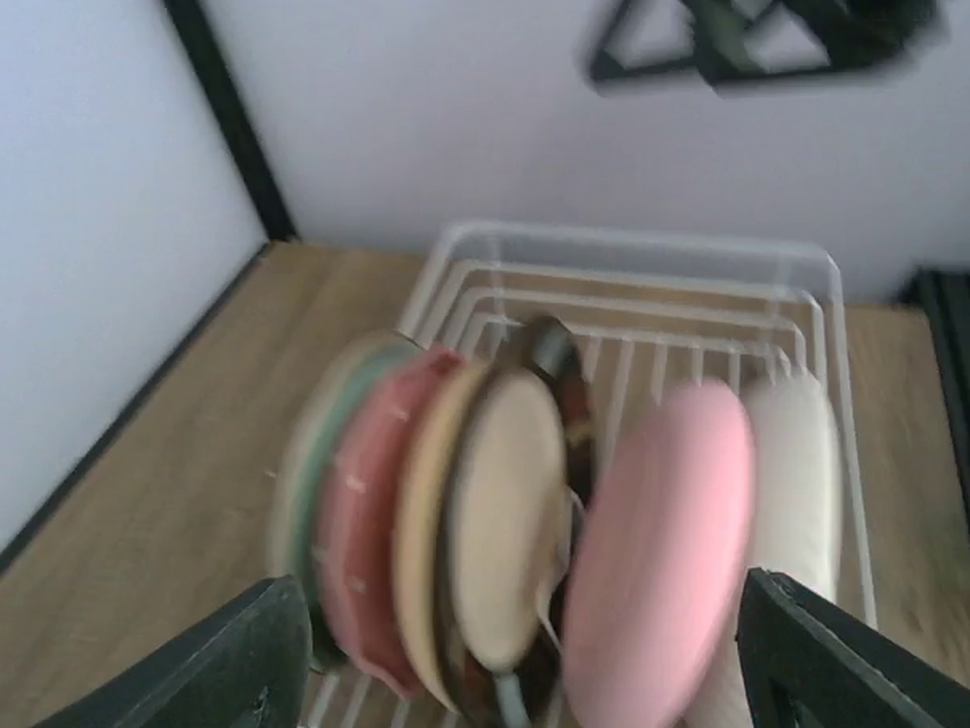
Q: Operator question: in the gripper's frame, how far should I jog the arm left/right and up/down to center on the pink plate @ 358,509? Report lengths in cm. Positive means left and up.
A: +7.4, -10.0
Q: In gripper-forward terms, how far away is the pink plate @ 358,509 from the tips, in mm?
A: 165
